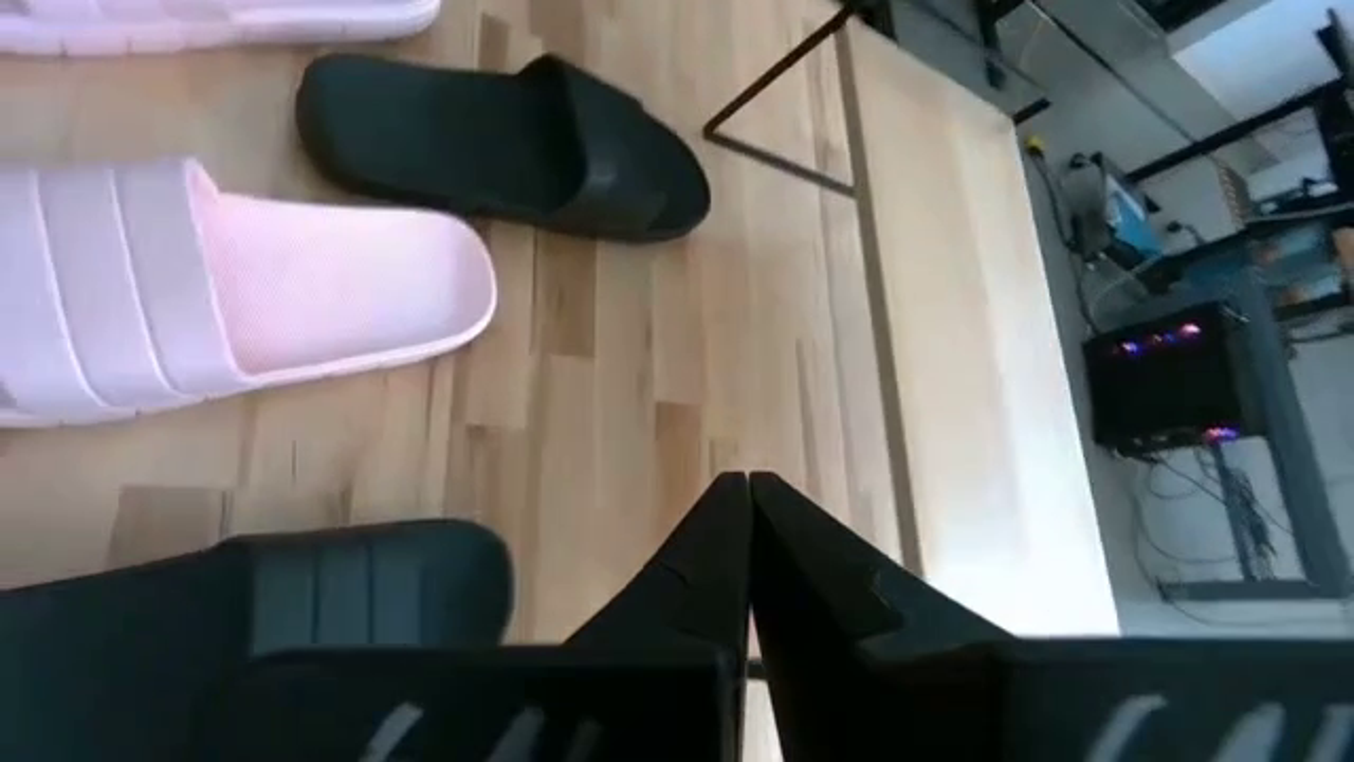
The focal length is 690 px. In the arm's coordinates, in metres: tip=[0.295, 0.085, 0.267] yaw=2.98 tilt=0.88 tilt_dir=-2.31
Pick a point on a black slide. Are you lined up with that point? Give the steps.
Black slide: pixel (529, 147)
Going straight down, the gripper lands at: (415, 578)
Offset right in the image: about 0.036 m
Offset up in the image: about 0.252 m
Image right, in the arm's axes = (cos(yaw), sin(yaw)) = (cos(2.98), sin(2.98)) = (-0.987, 0.161)
Image up, in the arm's axes = (-sin(yaw), cos(yaw)) = (-0.161, -0.987)
Move = offset right * image right + offset up * image up = 0.036 * (-0.987, 0.161) + 0.252 * (-0.161, -0.987) = (-0.076, -0.243) m
Target = tip + move = (0.295, 0.085) + (-0.076, -0.243) = (0.219, -0.158) m
Length of the move = sqrt((-0.076)^2 + (-0.243)^2) = 0.255 m
Lined up (within 0.02 m)? 0.255 >= 0.02, so no
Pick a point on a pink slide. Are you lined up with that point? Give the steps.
Pink slide: pixel (191, 295)
Going straight down, the gripper lands at: (415, 578)
Offset right in the image: about -0.100 m
Offset up in the image: about 0.099 m
Image right, in the arm's axes = (cos(yaw), sin(yaw)) = (cos(2.98), sin(2.98)) = (-0.987, 0.161)
Image up, in the arm's axes = (-sin(yaw), cos(yaw)) = (-0.161, -0.987)
Move = offset right * image right + offset up * image up = -0.100 * (-0.987, 0.161) + 0.099 * (-0.161, -0.987) = (0.083, -0.114) m
Target = tip + move = (0.295, 0.085) + (0.083, -0.114) = (0.378, -0.029) m
Length of the move = sqrt(0.083^2 + (-0.114)^2) = 0.141 m
Lined up (within 0.02 m)? 0.141 >= 0.02, so no
